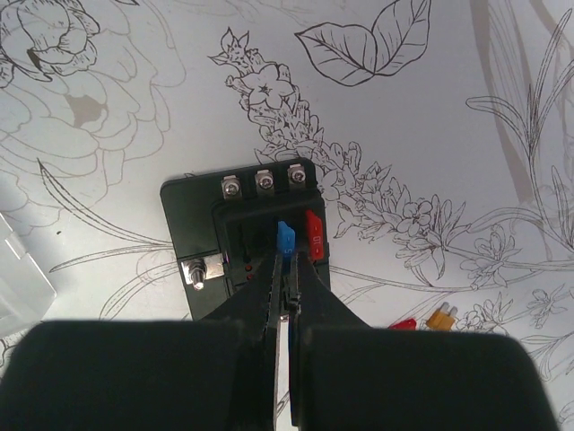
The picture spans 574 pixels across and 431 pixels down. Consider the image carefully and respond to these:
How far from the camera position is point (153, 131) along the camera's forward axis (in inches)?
5.71

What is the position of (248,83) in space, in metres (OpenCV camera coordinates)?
(-0.017, -0.057, 0.149)

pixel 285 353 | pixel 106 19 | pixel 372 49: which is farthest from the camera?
pixel 372 49

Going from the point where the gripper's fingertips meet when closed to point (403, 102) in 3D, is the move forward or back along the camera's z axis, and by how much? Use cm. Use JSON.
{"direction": "forward", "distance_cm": 2.3}

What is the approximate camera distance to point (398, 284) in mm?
211

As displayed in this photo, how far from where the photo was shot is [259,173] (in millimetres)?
157

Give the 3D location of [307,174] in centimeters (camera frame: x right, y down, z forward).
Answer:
(0.8, -2.0, 16.6)

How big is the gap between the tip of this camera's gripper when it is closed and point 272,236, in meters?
0.012

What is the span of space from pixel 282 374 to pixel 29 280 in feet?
0.372

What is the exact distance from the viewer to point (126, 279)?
16.3cm

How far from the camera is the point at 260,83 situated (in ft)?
0.494

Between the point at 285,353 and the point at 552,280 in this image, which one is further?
the point at 552,280

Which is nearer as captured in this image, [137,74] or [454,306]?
[137,74]

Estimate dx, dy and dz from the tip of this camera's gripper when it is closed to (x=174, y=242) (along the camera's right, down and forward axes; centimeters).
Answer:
(-4.7, -0.7, 1.1)

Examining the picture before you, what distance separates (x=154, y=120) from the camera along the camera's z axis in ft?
0.472

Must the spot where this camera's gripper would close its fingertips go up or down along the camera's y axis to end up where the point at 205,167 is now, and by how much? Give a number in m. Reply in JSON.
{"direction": "up", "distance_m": 0.040}

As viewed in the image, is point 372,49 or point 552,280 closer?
point 372,49

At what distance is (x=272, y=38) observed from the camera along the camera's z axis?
14.6cm

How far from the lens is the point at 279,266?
4.74 inches

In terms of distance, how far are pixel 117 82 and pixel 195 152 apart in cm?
3.9

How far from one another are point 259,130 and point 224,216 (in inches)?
1.64

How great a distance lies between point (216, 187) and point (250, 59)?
5.6cm

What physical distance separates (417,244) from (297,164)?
92mm

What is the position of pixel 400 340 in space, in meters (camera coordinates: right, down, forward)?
(0.010, 0.012, 0.033)

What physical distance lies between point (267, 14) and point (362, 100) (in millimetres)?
56

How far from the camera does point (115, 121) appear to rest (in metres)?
0.140

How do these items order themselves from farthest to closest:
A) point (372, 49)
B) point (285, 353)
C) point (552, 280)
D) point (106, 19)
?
point (552, 280) → point (372, 49) → point (106, 19) → point (285, 353)
